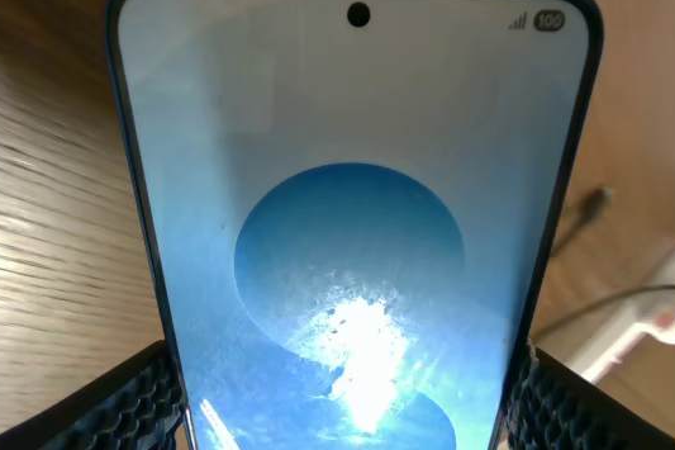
[INFO] distance from fingertips to the phone seen at (352, 124) (cm): 5.6
